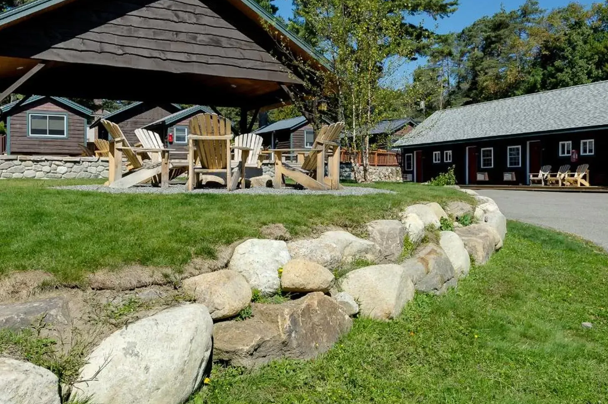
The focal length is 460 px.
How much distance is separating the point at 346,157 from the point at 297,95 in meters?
4.90

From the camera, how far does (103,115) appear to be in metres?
27.0

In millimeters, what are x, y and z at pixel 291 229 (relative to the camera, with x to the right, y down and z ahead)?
(-122, 271, 4737)

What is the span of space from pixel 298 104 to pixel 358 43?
7.65 feet

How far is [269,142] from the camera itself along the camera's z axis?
36.8 metres

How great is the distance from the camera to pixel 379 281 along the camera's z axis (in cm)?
437

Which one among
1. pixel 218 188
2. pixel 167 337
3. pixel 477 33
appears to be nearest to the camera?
pixel 167 337

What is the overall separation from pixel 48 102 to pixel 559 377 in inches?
1069

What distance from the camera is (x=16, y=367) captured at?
2480mm

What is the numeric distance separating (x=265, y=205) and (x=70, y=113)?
24.0 metres

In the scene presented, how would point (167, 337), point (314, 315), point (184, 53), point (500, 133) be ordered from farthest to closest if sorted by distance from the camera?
1. point (500, 133)
2. point (184, 53)
3. point (314, 315)
4. point (167, 337)

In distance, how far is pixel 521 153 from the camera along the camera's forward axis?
80.1ft

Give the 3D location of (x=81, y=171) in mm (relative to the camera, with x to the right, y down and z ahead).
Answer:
(-6084, -844, 12696)

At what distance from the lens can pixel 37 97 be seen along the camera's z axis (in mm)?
24338

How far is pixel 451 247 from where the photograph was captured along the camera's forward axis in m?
5.85

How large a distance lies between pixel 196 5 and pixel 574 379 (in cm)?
1106

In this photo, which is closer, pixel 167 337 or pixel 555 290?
pixel 167 337

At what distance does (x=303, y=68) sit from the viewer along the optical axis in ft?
38.6

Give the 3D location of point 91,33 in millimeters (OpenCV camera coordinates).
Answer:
(-4883, -3896, 10474)

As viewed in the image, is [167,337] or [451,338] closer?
[167,337]

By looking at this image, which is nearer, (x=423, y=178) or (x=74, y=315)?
(x=74, y=315)

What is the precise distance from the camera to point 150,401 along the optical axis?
2832 millimetres

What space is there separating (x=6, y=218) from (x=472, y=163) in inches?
1031
